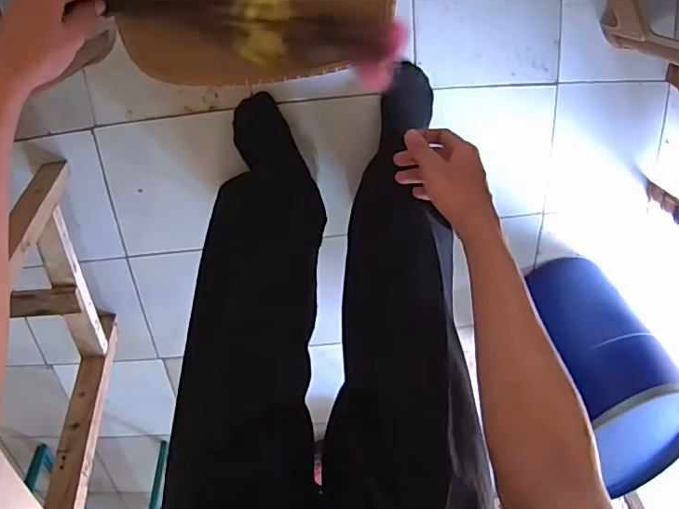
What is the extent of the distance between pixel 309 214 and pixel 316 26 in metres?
0.485

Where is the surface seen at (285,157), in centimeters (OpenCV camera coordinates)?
(-9.3, -17.1, 99.4)

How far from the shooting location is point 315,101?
3.364 ft

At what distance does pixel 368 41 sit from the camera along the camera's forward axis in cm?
50.4

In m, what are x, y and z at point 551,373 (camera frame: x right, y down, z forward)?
(0.159, 0.090, 0.403)

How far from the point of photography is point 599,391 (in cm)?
93.7

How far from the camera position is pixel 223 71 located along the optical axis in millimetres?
517

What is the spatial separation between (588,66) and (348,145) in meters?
0.511

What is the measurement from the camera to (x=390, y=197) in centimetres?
95.1

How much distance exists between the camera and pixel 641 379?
3.054 feet

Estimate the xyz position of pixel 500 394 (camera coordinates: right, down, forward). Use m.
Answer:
(0.123, 0.106, 0.412)

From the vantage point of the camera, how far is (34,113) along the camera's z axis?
0.960 m

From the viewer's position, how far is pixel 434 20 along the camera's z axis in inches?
36.94

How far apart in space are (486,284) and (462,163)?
0.145 m

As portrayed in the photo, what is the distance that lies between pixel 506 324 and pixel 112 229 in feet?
2.937

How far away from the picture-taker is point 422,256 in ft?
2.594
